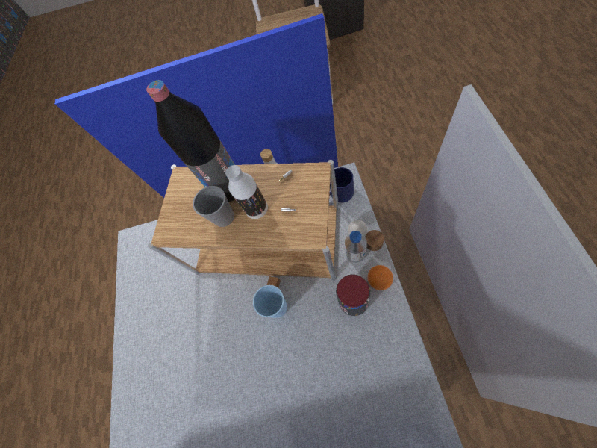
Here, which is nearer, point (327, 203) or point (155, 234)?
point (327, 203)

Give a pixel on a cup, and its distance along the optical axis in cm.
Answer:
(269,302), 87.9 cm

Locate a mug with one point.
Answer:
[343,181]

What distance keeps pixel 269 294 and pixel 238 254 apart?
17.5 cm

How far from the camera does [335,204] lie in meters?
0.93

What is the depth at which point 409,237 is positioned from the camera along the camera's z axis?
5.664 ft

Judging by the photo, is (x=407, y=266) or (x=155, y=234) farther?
(x=407, y=266)

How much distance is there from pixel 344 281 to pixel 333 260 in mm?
156

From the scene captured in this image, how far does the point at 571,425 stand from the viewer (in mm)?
1283

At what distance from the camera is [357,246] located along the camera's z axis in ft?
2.61

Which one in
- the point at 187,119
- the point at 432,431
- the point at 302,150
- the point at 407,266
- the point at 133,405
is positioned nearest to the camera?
the point at 187,119

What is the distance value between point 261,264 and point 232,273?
0.318ft

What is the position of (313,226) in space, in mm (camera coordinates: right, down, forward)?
(32, 6, 690)

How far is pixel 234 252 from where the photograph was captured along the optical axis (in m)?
0.95

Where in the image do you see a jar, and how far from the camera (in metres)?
[353, 295], 0.718 metres

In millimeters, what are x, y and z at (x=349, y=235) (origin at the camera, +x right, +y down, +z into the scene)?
(134, 30, 811)

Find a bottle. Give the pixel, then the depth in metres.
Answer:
(355, 246), 0.796 metres

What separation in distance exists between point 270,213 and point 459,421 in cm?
133.2

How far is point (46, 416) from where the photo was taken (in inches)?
65.50

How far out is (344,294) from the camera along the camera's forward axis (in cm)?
72.2

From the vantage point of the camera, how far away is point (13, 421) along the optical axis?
5.522 feet
